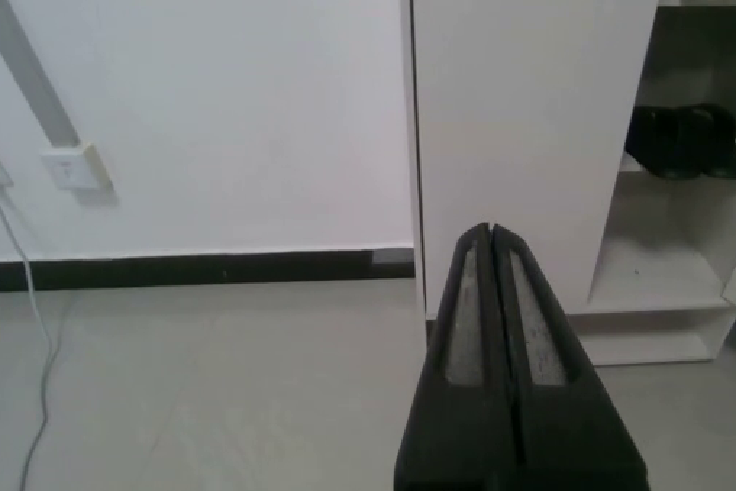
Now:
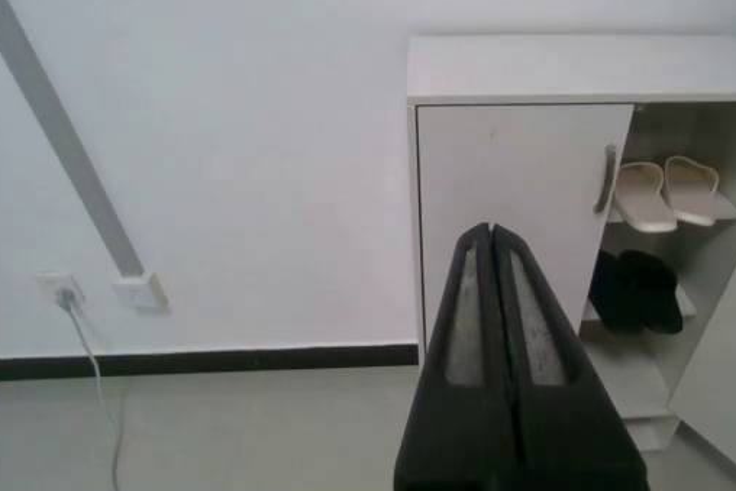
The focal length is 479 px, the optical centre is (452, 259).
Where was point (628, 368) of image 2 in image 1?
[666, 260]
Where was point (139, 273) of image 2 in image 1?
[74, 143]
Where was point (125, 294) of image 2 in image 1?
[57, 170]
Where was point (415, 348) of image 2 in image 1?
[411, 254]
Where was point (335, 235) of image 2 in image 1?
[311, 90]
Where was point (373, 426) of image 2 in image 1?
[360, 339]
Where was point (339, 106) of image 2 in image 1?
out of view
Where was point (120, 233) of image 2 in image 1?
[45, 82]
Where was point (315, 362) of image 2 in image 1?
[293, 273]
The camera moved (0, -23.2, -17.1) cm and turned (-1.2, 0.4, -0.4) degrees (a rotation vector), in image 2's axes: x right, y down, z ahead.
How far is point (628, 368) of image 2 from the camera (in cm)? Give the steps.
In image 1: (666, 260)
Lens distortion: small
With the camera's turn undone = (666, 260) rotated by (1.2, -0.4, 0.4) degrees = (662, 251)
Shift in y = 251 - 368 = -117 px
Pixels from centre = 251 - 259 = -8 px
Depth = (focal length × move down - pixels from centre × move ahead) / shift = (479 × (-23.2) - (-8) × (-17.1)) / (-117) = (-11112.8 - 136.8) / (-117) = -11249.6 / (-117) = 96.2 cm
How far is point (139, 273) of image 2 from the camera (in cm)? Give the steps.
In image 1: (74, 143)
Lens distortion: small
With the camera's turn undone = (74, 143) rotated by (1.2, -0.4, 0.4) degrees = (67, 129)
Shift in y = 129 - 273 = -144 px
Pixels from centre = 129 - 259 = -130 px
Depth = (focal length × move down - pixels from centre × move ahead) / shift = (479 × (-23.2) - (-130) × (-17.1)) / (-144) = (-11112.8 - 2223) / (-144) = -13335.8 / (-144) = 92.6 cm
